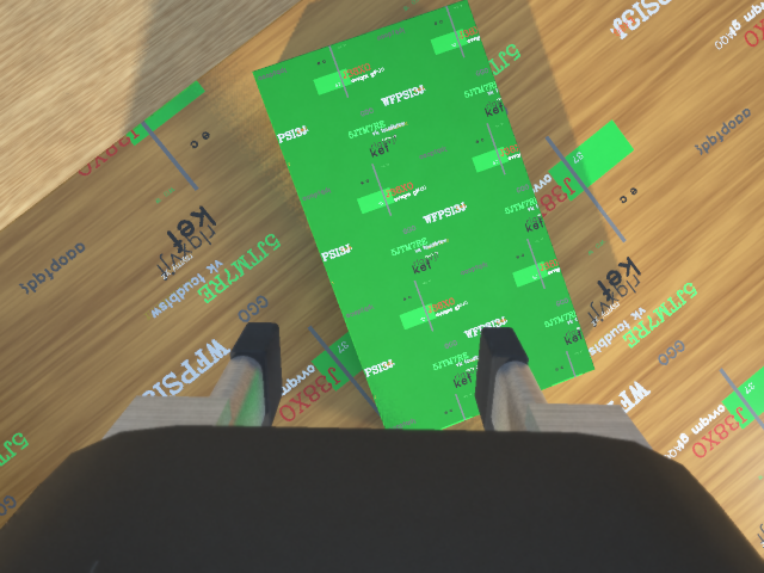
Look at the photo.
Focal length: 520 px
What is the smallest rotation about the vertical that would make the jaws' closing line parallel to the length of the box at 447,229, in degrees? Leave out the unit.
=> 69
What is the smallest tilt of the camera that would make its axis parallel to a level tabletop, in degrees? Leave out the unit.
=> 85
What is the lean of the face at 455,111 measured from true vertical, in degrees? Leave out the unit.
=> 90
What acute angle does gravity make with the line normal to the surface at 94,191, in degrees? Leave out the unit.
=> 0
